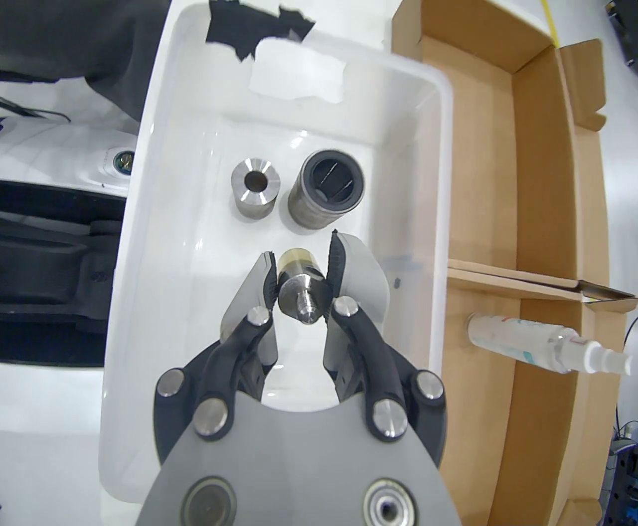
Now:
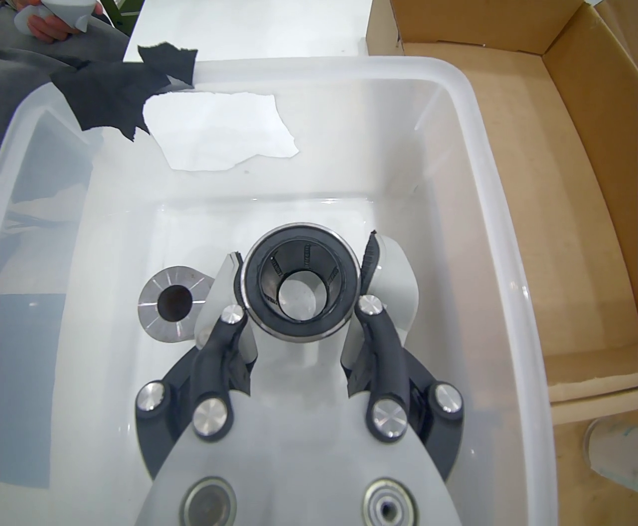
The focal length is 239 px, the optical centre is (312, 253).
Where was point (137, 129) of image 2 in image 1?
[249, 55]
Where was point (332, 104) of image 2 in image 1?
[376, 79]
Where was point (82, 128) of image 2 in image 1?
[207, 39]
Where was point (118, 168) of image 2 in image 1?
[209, 77]
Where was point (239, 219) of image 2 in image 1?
[279, 140]
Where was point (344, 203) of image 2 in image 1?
[354, 147]
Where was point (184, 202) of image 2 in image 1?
[238, 116]
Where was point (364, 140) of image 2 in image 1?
[385, 106]
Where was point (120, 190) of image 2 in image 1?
[200, 94]
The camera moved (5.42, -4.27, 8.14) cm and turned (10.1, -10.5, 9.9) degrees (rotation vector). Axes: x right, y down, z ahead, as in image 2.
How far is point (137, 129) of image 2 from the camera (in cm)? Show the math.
In image 1: (249, 55)
Lens distortion: too large to triangulate
Depth ≈ 11.8 cm
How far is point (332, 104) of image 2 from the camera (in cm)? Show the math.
In image 1: (376, 79)
Lens distortion: too large to triangulate
Depth ≈ 11.2 cm
